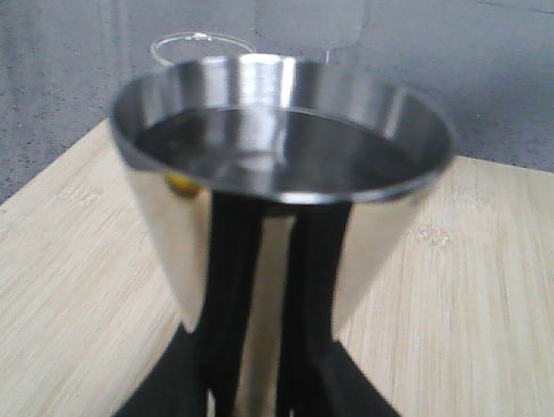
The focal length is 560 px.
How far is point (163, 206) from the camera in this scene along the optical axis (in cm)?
7.0

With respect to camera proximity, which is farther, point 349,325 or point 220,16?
point 220,16

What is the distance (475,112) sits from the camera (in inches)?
17.11

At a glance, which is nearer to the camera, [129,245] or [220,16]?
[129,245]

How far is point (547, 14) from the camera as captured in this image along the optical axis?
2.275ft

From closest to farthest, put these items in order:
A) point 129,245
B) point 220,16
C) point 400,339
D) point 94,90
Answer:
point 400,339, point 129,245, point 94,90, point 220,16

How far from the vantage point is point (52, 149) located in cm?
33.3

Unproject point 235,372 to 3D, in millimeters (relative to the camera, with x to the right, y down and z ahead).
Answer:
(-6, 24, 84)

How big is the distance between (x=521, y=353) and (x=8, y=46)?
0.43 m

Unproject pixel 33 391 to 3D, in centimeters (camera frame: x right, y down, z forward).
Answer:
(-7.7, 5.8, 18.0)

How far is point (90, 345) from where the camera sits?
0.644 ft

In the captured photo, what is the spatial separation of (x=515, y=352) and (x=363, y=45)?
0.39 m

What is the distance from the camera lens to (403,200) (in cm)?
7.1

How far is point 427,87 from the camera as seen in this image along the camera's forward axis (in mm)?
465

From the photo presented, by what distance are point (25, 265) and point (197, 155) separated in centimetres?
15.7

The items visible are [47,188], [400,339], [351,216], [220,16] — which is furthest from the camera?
[220,16]

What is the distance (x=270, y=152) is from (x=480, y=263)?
0.590 ft

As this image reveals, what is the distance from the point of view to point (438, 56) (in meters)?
0.53

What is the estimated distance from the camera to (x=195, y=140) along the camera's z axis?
98mm

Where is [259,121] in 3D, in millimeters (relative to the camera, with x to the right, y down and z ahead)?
(-3, -16, 102)

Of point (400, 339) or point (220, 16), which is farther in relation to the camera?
point (220, 16)

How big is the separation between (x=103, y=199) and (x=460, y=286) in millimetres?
164

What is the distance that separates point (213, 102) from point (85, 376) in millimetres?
124
